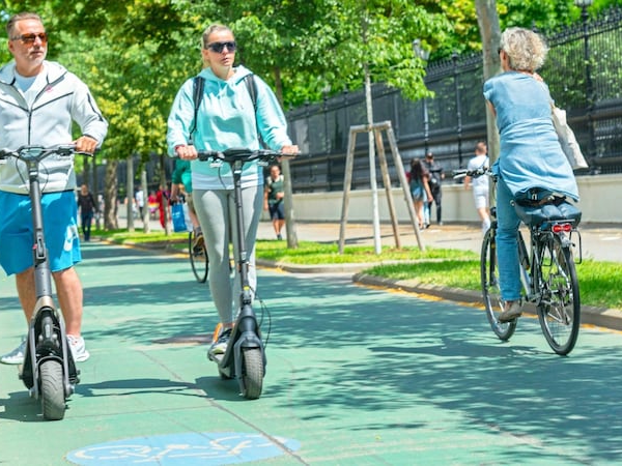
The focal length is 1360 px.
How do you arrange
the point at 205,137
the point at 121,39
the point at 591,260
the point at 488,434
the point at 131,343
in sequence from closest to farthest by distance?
the point at 488,434, the point at 205,137, the point at 131,343, the point at 591,260, the point at 121,39

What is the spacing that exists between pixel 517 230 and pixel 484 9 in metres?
6.31

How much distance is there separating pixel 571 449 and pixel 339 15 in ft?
54.1

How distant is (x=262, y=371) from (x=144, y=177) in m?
38.2

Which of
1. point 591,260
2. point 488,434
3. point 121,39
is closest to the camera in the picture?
point 488,434

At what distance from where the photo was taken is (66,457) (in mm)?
5937

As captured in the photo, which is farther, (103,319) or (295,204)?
(295,204)

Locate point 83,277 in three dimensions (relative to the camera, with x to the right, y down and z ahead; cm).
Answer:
(-332, 64, 1987)

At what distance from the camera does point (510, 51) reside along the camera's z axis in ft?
28.4

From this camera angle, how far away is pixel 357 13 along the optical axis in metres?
19.7

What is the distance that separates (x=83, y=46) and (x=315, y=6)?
22238 millimetres

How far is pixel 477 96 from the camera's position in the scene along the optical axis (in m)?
28.8

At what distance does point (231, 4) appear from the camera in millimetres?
21913

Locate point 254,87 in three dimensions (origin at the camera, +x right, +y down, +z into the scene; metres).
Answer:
(-0.33, -0.84, 7.87)

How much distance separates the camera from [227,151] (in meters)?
7.34

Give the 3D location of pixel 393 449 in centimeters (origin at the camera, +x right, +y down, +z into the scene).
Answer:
(35, 92, 579)

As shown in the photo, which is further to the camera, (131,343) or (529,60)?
(131,343)

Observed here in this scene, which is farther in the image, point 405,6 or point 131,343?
point 405,6

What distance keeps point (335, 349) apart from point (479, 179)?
14304 mm

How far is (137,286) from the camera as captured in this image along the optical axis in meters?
16.9

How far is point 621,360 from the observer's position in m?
8.08

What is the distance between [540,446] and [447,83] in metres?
24.9

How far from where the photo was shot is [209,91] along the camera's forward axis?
7.81 m
